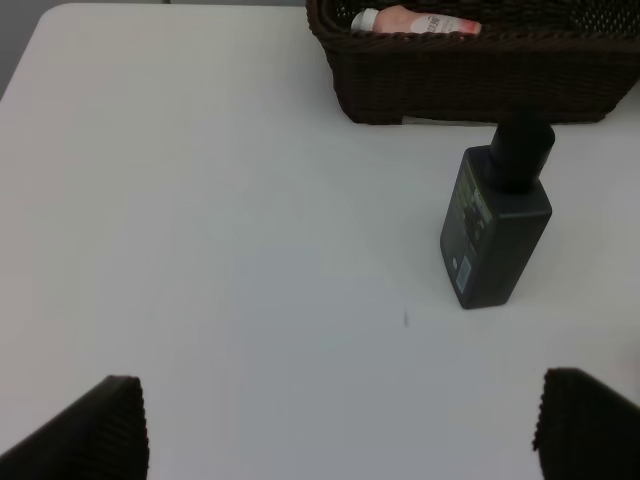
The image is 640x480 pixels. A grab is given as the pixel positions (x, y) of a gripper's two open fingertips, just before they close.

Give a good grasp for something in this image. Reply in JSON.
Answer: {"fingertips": [[457, 167], [567, 193]]}

